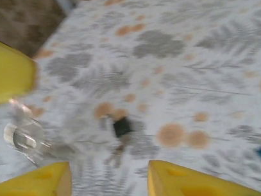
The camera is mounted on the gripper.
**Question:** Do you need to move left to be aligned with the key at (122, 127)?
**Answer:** No.

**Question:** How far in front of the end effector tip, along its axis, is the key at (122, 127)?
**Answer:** 27.9 cm more.

